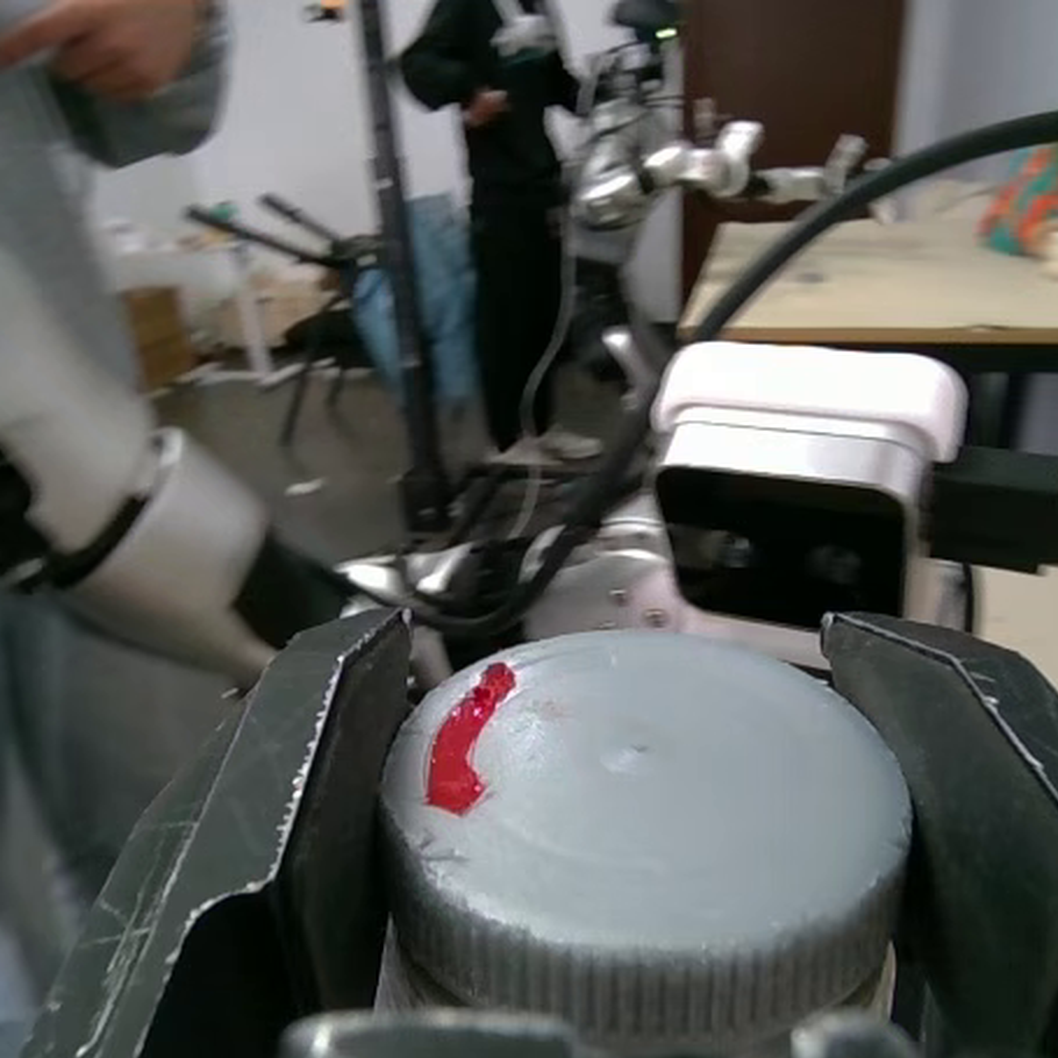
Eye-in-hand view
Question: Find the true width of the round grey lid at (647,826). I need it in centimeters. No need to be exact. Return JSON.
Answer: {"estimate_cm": 4}

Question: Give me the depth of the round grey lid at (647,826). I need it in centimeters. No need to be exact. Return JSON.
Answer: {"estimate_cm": 7}

